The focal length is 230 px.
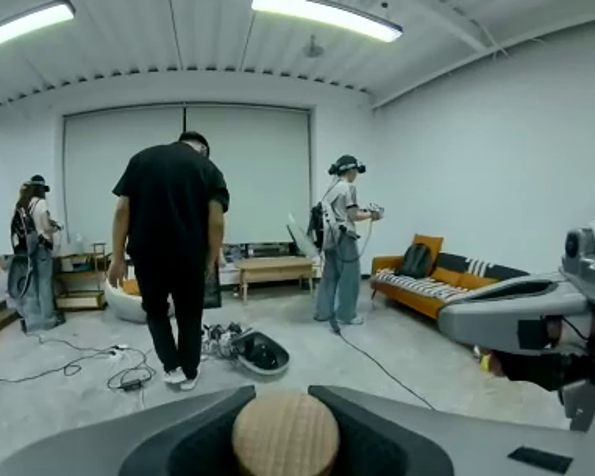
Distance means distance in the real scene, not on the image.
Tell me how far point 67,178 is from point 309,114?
11.933 ft

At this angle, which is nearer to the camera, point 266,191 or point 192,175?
point 192,175

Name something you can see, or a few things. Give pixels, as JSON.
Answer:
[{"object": "wooden knob", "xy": [286, 445]}]

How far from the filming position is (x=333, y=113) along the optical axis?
3.466 meters

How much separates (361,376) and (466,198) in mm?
2225

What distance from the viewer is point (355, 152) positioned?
143.36 inches

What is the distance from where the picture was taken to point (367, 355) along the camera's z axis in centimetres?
169.3

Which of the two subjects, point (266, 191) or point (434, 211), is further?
point (266, 191)

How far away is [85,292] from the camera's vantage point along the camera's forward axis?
7.628 feet

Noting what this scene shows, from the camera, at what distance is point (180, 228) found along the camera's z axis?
101.5 cm

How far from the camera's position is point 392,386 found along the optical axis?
1.309 metres

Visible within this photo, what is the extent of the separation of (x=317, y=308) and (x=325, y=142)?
2.439m

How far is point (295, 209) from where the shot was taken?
3.599 metres

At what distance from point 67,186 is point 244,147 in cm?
258.7

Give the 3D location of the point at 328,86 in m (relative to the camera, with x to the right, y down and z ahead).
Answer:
(0.482, -2.265, 3.307)

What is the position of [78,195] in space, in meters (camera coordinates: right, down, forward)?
(-2.995, -0.707, 2.540)

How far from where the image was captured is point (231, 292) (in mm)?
3121

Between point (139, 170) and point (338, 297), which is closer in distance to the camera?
point (139, 170)
